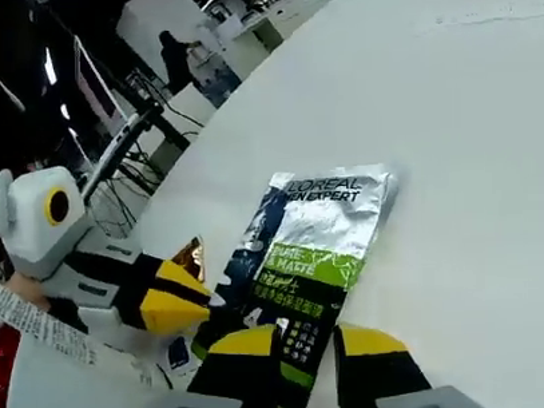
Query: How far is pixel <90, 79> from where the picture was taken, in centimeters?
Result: Around 53.2 centimeters.
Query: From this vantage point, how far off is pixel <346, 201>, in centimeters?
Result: 16.9 centimeters from the camera.
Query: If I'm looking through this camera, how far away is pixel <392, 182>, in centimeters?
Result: Roughly 15.3 centimeters.
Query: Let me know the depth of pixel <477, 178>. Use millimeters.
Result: I'd say 113 millimeters.
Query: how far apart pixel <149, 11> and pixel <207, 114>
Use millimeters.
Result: 2902 millimeters
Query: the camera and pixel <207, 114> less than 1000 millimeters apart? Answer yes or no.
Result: no
